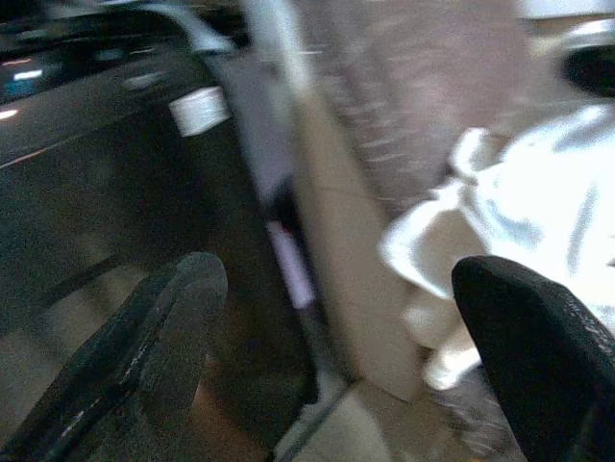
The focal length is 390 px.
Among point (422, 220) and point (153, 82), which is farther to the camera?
point (153, 82)

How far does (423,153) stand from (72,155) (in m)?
0.362

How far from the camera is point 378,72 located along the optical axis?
320mm

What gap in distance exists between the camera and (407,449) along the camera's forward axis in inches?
31.27

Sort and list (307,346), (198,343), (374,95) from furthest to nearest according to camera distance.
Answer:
(307,346), (374,95), (198,343)

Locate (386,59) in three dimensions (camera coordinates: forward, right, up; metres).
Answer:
(0.325, 0.062, 0.146)

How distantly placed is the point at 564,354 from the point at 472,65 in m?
0.452

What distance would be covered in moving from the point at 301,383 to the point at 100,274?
55.8 cm

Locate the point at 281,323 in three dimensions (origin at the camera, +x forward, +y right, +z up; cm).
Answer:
(80.4, -6.5, -18.6)

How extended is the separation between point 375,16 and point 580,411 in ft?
1.077

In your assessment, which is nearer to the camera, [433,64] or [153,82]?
[433,64]

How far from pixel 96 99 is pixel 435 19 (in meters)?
0.371

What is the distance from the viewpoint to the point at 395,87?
330mm

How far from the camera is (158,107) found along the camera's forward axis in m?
0.482

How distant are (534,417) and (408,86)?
1.067 ft

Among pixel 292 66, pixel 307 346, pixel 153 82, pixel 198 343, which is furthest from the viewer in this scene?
pixel 307 346

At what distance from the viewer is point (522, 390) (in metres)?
0.074

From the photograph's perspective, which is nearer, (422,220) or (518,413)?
(518,413)

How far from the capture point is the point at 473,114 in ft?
1.440

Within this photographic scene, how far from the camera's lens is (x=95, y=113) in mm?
424

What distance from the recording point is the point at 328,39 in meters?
0.314

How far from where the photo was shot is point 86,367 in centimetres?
6.0

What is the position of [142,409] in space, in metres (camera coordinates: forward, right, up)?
(0.063, -0.028, -0.029)
